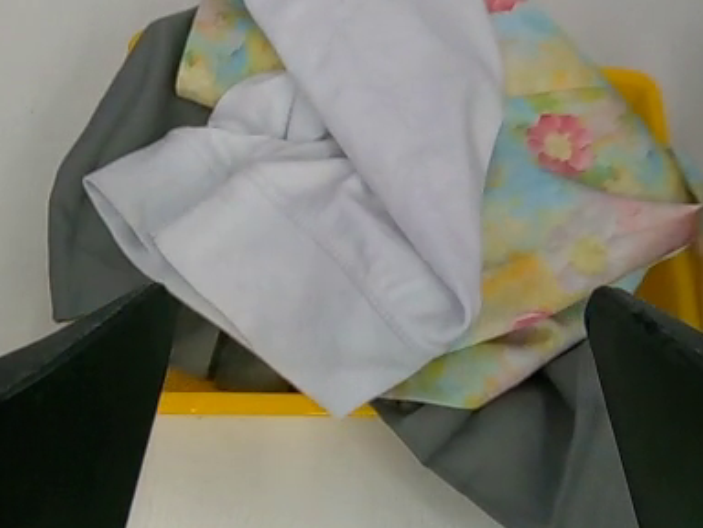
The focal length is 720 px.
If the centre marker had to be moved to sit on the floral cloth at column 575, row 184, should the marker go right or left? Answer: right
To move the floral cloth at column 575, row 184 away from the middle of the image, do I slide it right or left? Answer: right
